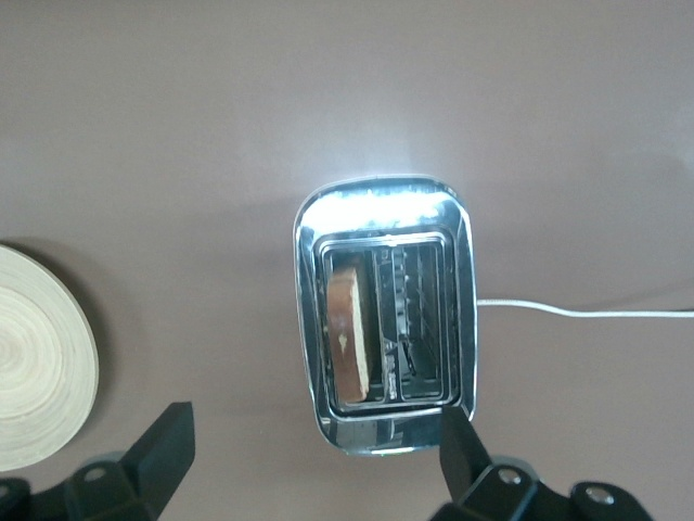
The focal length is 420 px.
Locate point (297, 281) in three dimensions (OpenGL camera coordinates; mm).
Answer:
(-45, -17, -367)

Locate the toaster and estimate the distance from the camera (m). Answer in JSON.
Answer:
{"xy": [385, 212], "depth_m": 0.350}

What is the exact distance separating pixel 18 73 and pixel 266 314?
424 mm

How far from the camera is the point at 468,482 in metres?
0.12

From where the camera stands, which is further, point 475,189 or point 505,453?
point 505,453

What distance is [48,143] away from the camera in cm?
52.3

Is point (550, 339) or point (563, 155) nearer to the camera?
point (563, 155)

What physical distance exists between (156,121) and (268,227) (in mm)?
190

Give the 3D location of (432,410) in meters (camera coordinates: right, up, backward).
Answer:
(0.075, -0.135, -0.382)

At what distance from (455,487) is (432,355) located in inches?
11.55

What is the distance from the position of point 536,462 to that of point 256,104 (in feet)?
2.01

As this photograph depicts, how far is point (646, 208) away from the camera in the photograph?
0.53 m

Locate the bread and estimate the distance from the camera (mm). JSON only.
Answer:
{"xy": [349, 338], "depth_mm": 319}

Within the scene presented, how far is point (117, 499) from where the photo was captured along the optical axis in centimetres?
9.8

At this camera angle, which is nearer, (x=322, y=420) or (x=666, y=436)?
(x=322, y=420)

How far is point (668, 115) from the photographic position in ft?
1.70

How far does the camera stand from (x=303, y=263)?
0.36 metres

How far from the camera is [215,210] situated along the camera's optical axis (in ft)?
1.75

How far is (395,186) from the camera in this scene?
0.35 meters
